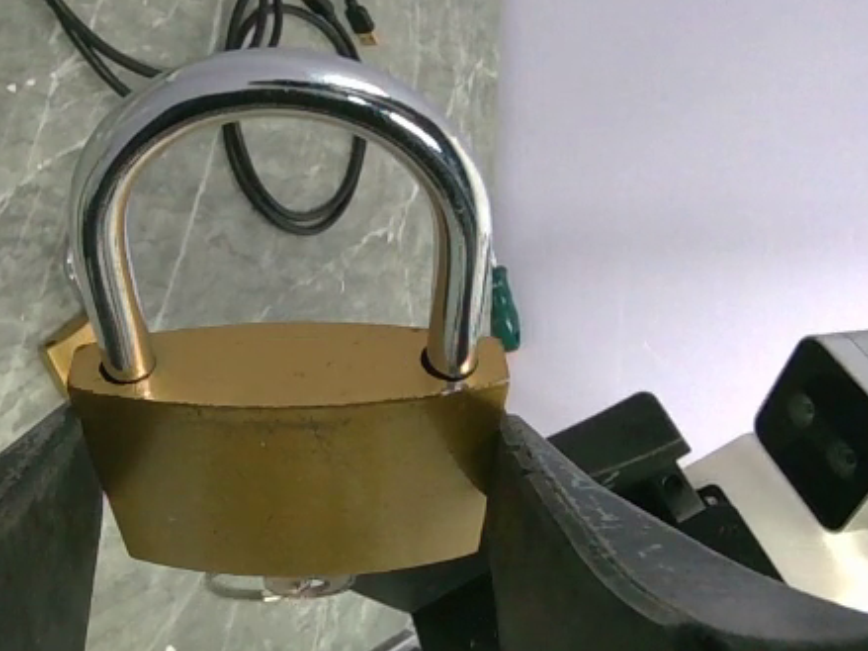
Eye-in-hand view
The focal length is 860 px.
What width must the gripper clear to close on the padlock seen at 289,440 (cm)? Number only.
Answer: 5.4
